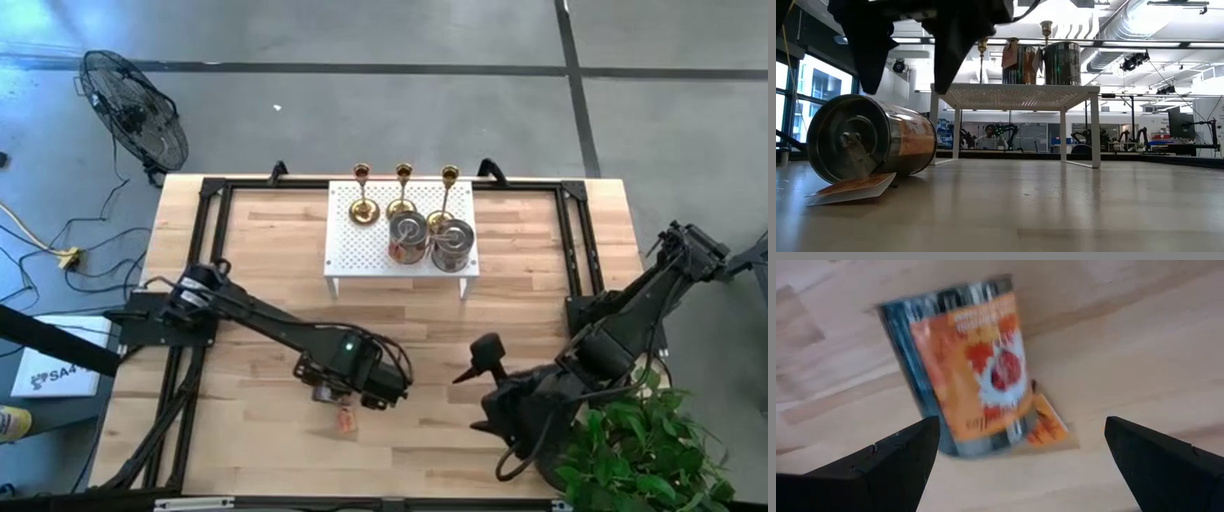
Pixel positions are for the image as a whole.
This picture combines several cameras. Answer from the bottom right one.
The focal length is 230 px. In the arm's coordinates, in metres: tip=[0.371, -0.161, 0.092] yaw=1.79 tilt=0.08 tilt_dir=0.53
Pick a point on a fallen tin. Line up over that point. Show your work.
Fallen tin: pixel (968, 365)
Spot straight below the gripper: (1017, 404)
Offset right in the image ≈ -0.026 m
Offset up in the image ≈ 0.026 m
Image right, in the arm's axes = (cos(yaw), sin(yaw)) = (cos(1.79), sin(1.79)) = (-0.217, 0.976)
Image up, in the arm's axes = (-sin(yaw), cos(yaw)) = (-0.976, -0.217)
Move = offset right × image right + offset up × image up = -0.026 × (-0.217, 0.976) + 0.026 × (-0.976, -0.217) = (-0.020, -0.031) m
New position = tip + move = (0.371, -0.161) + (-0.020, -0.031) = (0.351, -0.192) m
Distance to move = √((-0.020)² + (-0.031)²) = 0.037 m
Lined up before the move (within 0.02 m)? 0.037 ≥ 0.02, so no
